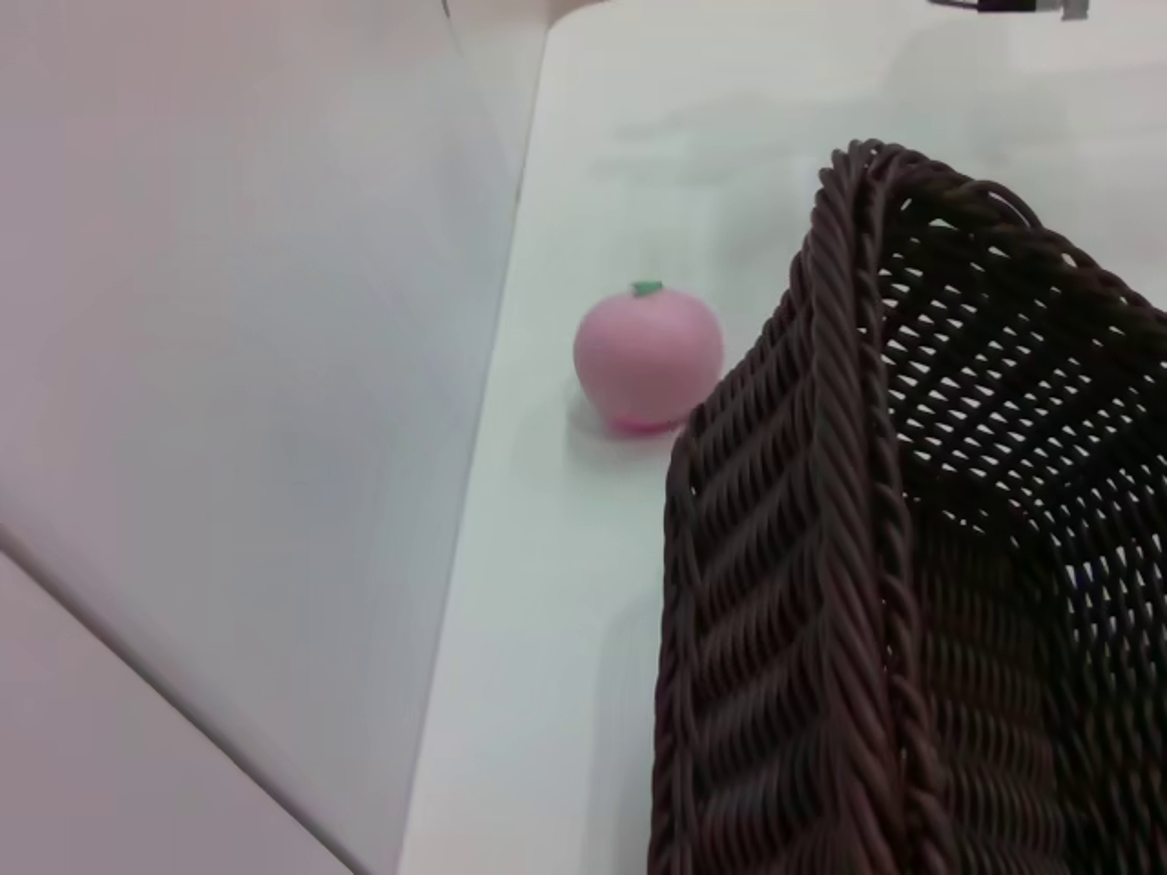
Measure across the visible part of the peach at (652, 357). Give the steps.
Actual span ≈ 6.4 cm
Endpoints: (584, 392), (719, 325)
Apparent span = √((719 − 584)² + (392 − 325)²) = 151 px
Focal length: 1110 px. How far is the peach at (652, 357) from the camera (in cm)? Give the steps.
Depth = focal length × actual span ÷ apparent span = 1110 × 6.4 ÷ 151 = 47.0 cm
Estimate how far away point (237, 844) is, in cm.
30.0
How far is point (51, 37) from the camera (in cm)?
26.5
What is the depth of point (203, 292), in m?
0.313
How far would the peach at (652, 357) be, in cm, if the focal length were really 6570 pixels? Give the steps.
Depth = focal length × actual span ÷ apparent span = 6570 × 6.4 ÷ 151 = 278.5 cm
